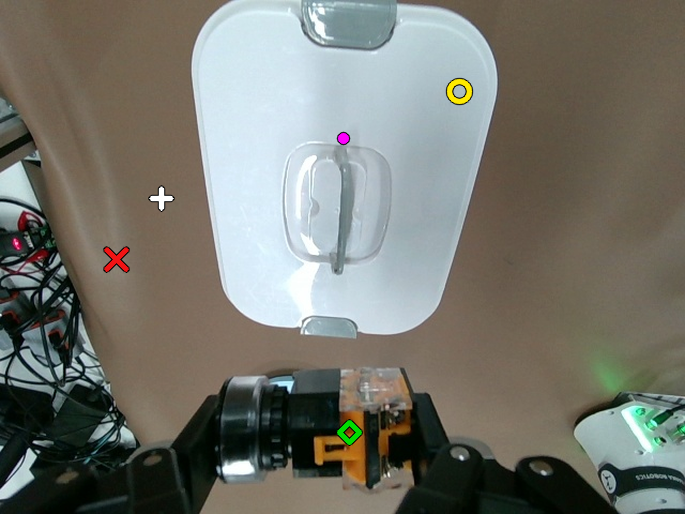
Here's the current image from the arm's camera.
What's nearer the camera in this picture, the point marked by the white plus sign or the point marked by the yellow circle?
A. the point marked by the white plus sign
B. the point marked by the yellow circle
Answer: B.
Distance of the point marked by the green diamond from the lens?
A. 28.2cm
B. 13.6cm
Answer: B.
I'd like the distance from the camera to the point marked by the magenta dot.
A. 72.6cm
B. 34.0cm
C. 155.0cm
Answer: B.
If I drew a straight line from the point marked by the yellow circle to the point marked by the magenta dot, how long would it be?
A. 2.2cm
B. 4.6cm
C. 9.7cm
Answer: C.
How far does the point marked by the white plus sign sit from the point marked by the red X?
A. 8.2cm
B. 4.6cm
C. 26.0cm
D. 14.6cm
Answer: D.
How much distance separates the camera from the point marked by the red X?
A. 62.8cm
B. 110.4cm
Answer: A.
